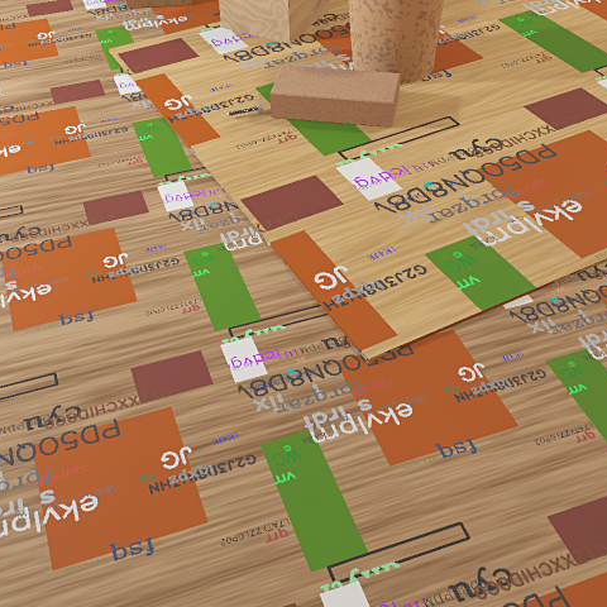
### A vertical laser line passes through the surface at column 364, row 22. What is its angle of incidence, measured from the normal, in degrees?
Around 86°.

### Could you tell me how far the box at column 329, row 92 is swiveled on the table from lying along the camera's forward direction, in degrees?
Around 78°.

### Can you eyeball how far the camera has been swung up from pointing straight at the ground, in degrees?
Around 48°.

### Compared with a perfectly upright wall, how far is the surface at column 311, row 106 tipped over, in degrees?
Around 0°.

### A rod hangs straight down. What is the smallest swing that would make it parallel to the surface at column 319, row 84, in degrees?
Around 90°.

